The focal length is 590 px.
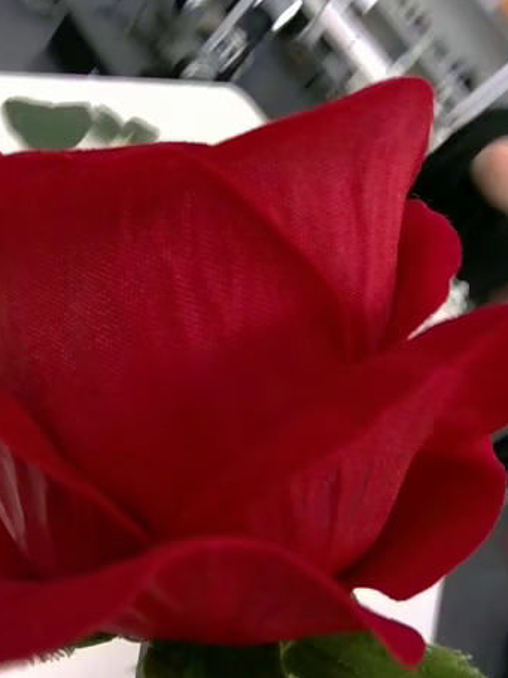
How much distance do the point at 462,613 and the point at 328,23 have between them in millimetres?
2692

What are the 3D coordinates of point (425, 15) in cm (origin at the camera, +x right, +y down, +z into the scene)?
(146.7, -278.4, 514.3)

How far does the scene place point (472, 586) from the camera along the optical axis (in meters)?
2.341

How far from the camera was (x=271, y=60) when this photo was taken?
469.8cm

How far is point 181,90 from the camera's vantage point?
91.0 centimetres

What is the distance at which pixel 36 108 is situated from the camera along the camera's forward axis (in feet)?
1.888

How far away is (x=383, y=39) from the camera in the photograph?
210.35 inches

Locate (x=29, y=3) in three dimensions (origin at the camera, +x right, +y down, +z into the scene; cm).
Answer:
(-90.7, -135.5, 230.7)

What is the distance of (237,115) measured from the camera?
103.4cm

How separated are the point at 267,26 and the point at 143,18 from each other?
68.0 centimetres

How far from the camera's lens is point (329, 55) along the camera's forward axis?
5.089m

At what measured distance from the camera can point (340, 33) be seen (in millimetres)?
2888

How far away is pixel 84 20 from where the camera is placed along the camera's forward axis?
2.174 metres

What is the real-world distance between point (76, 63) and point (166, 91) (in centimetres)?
156.1

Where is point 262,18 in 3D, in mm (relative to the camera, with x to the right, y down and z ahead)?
(28, -1081, 1983)
